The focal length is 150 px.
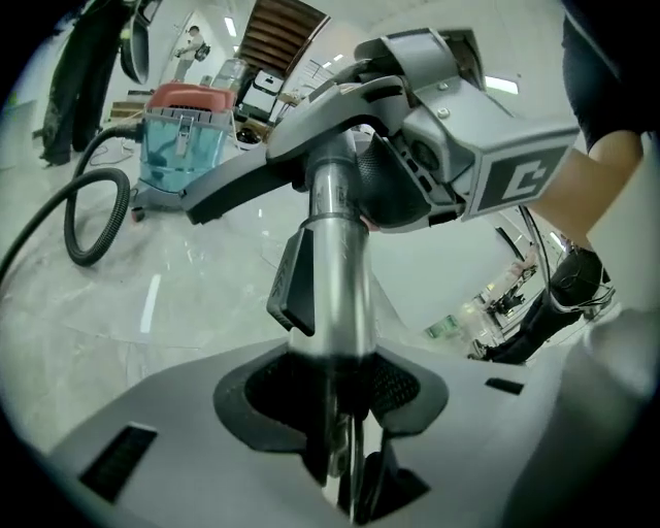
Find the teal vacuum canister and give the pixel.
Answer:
(180, 139)

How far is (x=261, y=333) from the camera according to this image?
0.354 meters

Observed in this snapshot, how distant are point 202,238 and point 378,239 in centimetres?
84.4

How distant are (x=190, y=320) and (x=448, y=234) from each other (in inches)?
36.94

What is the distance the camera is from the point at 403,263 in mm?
753

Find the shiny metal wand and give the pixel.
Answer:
(335, 259)

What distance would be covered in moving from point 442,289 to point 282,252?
2.463 feet

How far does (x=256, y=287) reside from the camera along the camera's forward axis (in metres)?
0.439

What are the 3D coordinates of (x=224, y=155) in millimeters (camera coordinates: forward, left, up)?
(1019, 868, 882)

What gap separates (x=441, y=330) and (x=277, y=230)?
1.004 meters

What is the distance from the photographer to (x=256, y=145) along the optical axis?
56.77 inches

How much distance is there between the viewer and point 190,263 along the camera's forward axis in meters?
0.362

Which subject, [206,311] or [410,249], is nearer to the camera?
[206,311]

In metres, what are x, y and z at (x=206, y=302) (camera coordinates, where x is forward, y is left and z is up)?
(0.327, 0.304, -0.105)

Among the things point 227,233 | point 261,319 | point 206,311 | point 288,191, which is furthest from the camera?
point 288,191

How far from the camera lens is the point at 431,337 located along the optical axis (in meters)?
0.744

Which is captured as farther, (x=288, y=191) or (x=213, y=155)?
(x=288, y=191)

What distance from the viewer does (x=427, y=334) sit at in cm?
74.2

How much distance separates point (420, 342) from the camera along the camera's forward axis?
658 mm
